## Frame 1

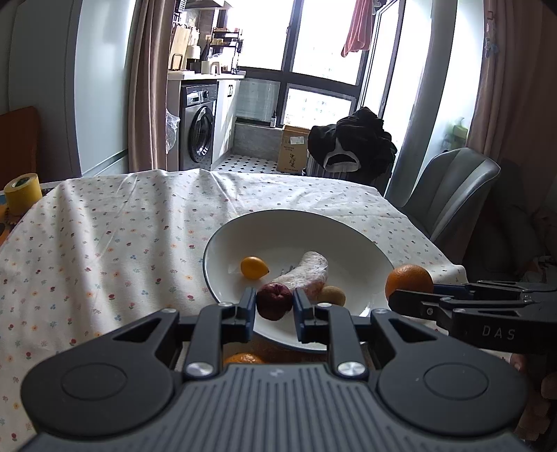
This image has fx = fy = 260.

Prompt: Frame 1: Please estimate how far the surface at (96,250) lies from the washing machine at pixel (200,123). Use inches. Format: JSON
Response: {"value_in": 66.0}

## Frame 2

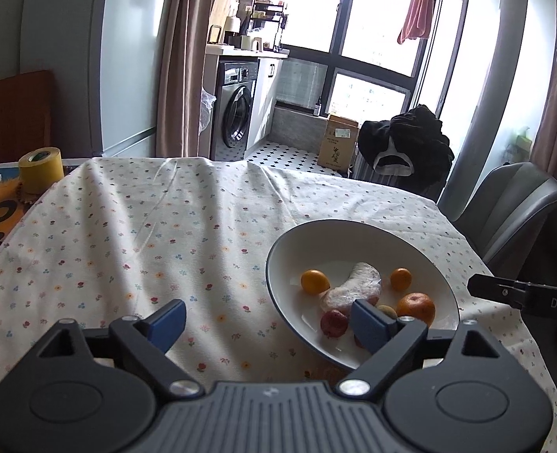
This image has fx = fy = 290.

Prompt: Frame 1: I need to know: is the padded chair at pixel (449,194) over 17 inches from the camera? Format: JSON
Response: {"value": true}

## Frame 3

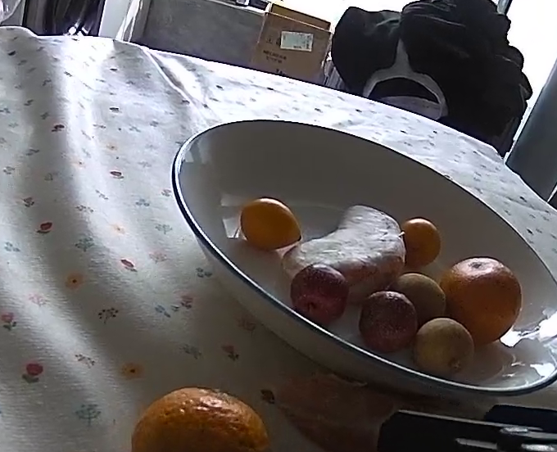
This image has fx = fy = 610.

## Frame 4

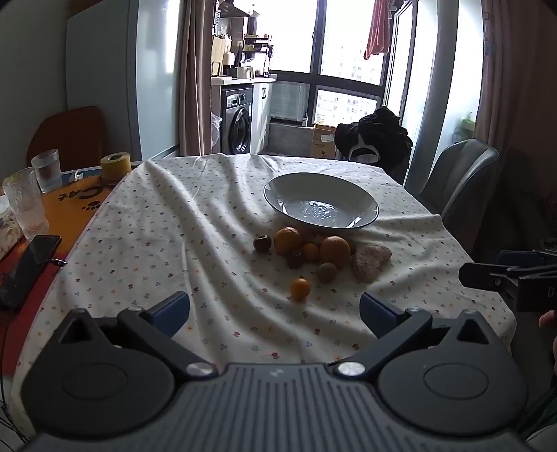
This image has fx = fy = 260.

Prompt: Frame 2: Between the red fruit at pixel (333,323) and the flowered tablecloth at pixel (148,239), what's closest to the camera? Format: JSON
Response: {"value": "red fruit"}

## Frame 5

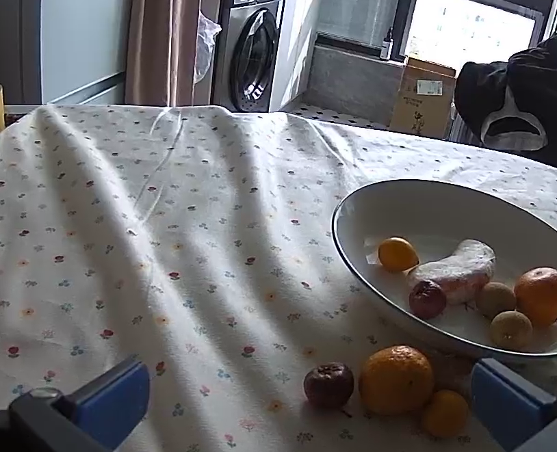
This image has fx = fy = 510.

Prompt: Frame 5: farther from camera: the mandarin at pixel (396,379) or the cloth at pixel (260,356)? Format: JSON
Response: {"value": "cloth"}

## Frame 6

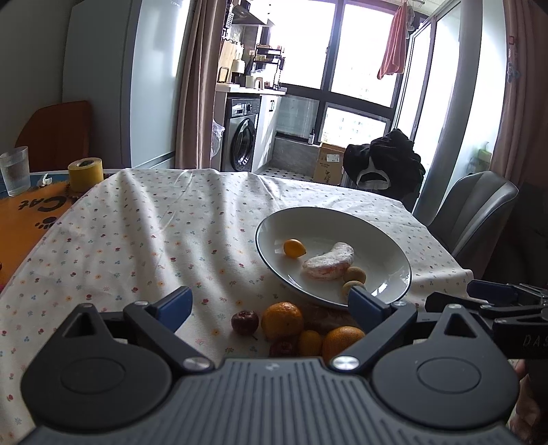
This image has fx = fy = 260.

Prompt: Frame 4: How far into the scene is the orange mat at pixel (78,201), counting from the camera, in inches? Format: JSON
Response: {"value_in": 17.8}

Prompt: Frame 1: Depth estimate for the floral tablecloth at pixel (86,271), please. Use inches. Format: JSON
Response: {"value_in": 8.8}

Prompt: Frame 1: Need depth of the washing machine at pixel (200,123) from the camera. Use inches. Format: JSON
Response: {"value_in": 66.9}

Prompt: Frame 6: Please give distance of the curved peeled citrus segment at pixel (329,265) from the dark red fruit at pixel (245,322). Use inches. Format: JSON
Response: {"value_in": 5.1}

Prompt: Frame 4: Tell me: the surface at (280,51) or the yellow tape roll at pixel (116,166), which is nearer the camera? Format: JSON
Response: {"value": "yellow tape roll at pixel (116,166)"}

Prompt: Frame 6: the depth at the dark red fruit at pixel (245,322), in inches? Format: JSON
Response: {"value_in": 8.6}

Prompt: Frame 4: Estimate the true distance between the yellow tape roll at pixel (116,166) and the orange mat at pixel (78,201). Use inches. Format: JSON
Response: {"value_in": 5.1}

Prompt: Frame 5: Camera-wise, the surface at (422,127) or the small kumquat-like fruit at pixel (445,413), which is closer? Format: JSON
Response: {"value": "small kumquat-like fruit at pixel (445,413)"}

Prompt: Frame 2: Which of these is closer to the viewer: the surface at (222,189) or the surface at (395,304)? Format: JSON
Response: {"value": "surface at (395,304)"}

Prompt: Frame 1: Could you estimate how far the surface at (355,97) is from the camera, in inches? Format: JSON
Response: {"value_in": 94.5}

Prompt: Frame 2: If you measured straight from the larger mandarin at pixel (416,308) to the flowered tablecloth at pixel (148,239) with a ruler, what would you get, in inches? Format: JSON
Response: {"value_in": 11.7}

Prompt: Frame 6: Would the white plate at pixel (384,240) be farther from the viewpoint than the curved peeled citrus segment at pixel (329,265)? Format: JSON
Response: {"value": true}

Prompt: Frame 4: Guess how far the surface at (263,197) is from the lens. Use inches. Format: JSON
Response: {"value_in": 20.1}

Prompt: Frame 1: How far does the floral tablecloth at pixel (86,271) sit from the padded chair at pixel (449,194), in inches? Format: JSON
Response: {"value_in": 49.7}

